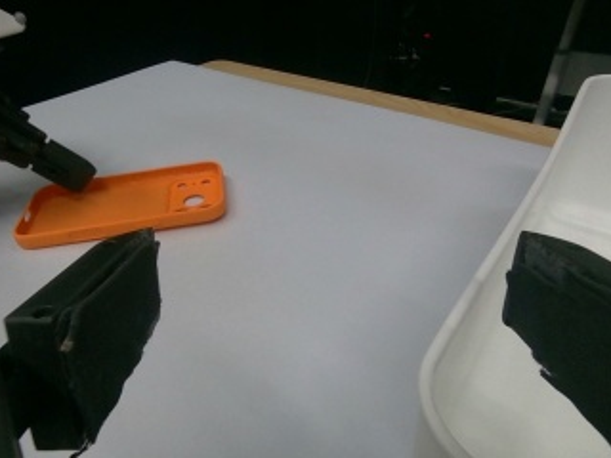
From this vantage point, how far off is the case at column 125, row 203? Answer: 329 millimeters
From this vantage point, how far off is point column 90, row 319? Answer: 65 millimeters
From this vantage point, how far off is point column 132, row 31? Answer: 1193 millimeters
